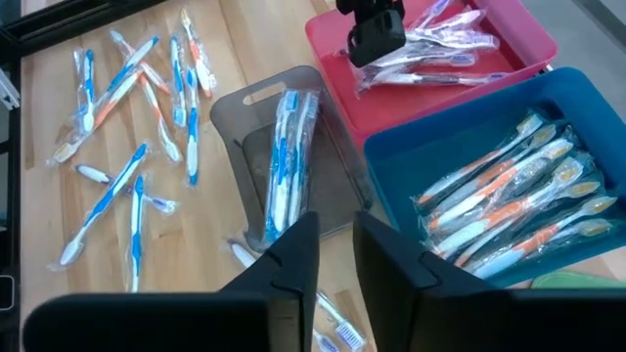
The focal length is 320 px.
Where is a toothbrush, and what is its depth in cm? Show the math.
Pixel: (529, 126)
Edges: (420, 203), (540, 118)
Size in the image = √((540 - 420)² + (203 - 118)²) = 147 px
Physical size ≈ 18.1 cm
Depth = focal length · physical size / size in the image = 320 · 18.1 / 147 = 39.4 cm
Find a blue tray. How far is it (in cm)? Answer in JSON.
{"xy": [418, 151], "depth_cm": 40.0}
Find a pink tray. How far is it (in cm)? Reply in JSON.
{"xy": [389, 106], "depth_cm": 42.9}
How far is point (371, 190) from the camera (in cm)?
39.2
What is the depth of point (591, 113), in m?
0.339
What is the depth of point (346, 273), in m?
0.366
